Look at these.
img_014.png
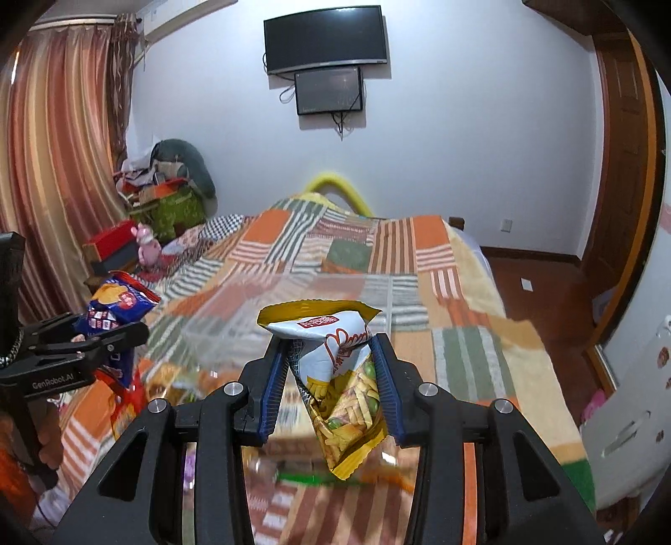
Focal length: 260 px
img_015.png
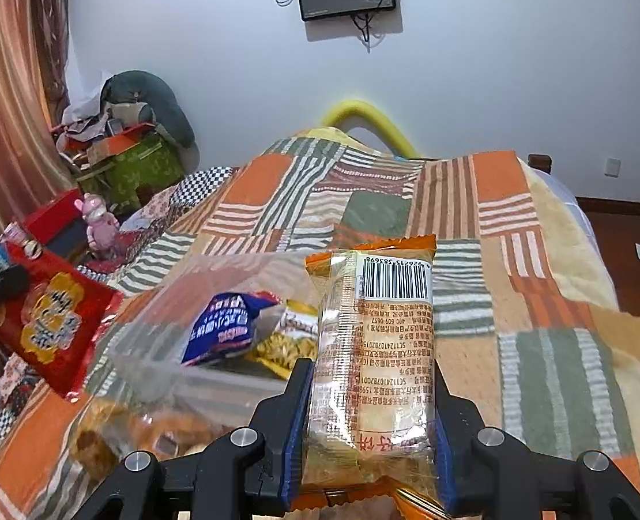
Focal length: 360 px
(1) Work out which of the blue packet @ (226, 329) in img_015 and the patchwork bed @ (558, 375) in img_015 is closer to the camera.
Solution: patchwork bed
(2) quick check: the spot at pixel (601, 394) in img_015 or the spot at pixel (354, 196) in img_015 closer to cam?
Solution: spot at pixel (601, 394) in img_015
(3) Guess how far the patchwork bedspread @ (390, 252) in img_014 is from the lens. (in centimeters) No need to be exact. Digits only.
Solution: 70
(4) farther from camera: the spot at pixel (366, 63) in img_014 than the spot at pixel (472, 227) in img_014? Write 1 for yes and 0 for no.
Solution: 0
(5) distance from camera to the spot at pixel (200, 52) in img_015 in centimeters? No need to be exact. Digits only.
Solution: 149
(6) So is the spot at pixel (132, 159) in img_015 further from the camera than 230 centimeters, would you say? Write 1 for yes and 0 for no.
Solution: 0
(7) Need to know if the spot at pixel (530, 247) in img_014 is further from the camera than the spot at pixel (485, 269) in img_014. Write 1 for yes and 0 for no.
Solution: 1
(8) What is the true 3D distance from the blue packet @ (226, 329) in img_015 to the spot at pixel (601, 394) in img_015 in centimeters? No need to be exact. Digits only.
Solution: 31
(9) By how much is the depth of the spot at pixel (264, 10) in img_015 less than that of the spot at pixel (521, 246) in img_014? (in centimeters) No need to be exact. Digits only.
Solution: 25
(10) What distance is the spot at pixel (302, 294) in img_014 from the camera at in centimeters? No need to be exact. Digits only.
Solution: 51
